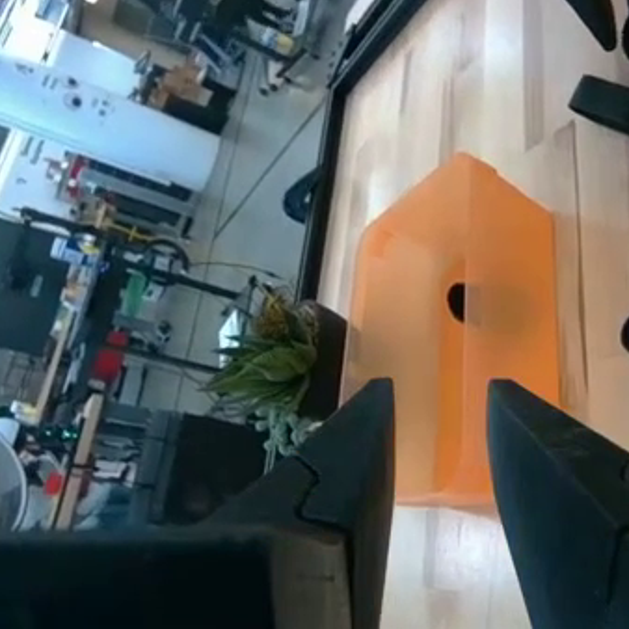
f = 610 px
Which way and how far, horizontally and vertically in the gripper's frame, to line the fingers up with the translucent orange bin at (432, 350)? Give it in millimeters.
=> Go 20 millimetres right and 119 millimetres down.
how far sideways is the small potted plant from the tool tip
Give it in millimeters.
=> Just about 90 millimetres left.
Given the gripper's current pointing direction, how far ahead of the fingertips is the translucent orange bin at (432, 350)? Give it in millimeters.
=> Roughly 282 millimetres ahead of the tips.
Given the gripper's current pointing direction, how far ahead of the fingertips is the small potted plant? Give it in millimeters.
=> Something like 288 millimetres.
